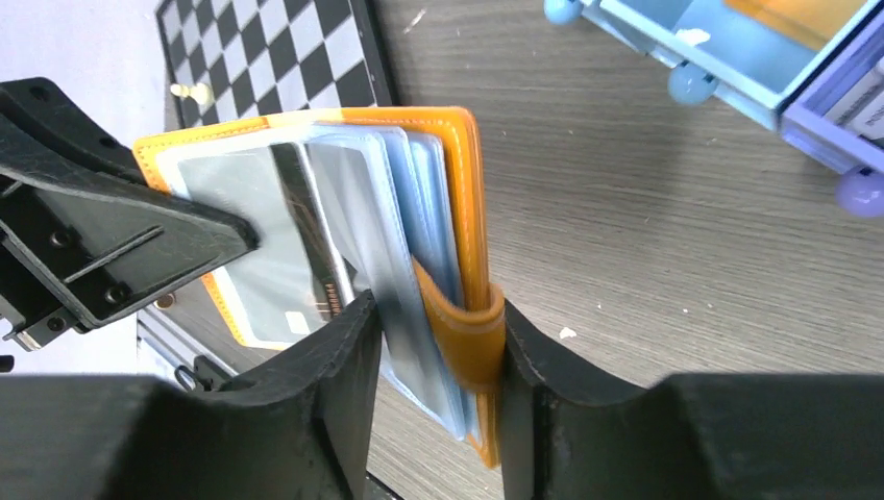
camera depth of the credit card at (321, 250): 16.9 centimetres
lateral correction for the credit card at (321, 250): left 4.3 centimetres
